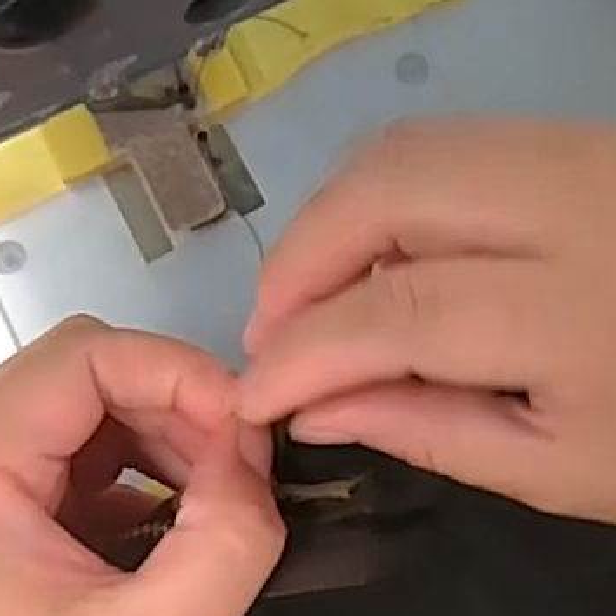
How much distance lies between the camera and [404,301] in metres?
0.160

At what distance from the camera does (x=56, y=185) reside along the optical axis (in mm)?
266

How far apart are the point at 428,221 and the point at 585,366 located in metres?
0.036

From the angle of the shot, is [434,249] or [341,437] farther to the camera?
[341,437]

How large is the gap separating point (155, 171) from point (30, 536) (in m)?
0.112

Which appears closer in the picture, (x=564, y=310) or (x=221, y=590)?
(x=564, y=310)

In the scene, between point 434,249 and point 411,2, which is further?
point 411,2

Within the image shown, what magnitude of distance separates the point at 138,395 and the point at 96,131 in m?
0.095

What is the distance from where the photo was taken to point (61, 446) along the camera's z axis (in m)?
0.189

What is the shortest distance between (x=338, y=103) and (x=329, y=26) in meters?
0.021

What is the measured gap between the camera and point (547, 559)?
9.18 inches

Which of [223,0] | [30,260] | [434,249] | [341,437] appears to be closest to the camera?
[223,0]

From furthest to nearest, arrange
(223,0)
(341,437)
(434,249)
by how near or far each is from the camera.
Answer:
(341,437), (434,249), (223,0)

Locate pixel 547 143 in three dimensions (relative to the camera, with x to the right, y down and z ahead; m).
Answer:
(0.043, -0.029, 0.177)

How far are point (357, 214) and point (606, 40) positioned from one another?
133 millimetres

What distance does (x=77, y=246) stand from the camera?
26.5 cm

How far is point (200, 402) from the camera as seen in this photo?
20.1cm

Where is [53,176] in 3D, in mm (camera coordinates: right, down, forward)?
(-66, -34, 266)

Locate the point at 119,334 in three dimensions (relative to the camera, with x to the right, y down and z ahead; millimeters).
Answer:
(-37, 5, 197)

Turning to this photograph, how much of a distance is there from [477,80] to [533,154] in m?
0.103

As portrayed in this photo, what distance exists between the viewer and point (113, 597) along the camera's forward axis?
17.8cm

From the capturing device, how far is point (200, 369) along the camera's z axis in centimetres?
20.1

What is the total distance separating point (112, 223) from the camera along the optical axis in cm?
26.5
